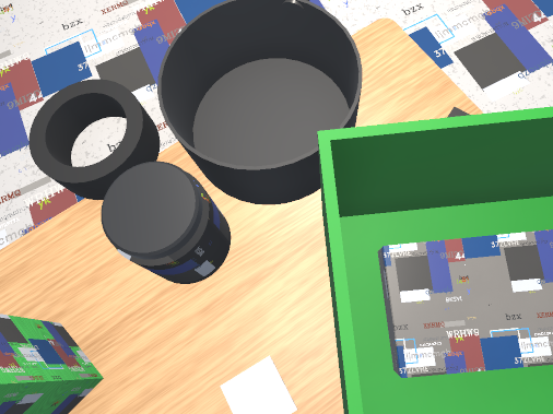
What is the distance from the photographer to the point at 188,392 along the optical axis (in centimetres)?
41.7

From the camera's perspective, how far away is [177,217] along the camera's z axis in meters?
0.345

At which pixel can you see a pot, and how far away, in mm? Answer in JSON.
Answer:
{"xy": [267, 74], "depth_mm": 498}

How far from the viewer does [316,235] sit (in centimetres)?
44.5

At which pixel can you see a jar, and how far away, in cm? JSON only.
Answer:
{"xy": [165, 223], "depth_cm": 34.5}

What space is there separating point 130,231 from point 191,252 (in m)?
0.047

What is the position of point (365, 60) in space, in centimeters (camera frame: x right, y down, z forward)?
(9.4, -15.4, 49.5)

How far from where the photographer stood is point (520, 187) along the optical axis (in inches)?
15.68

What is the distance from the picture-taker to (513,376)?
39.0 centimetres

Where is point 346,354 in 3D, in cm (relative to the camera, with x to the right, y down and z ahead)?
(3.6, 7.4, 25.0)

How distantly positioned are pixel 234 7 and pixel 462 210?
0.277 meters

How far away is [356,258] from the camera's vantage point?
0.432 meters

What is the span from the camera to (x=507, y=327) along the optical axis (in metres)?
0.363

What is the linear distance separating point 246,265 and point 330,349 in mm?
102

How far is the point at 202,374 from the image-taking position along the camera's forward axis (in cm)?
42.0
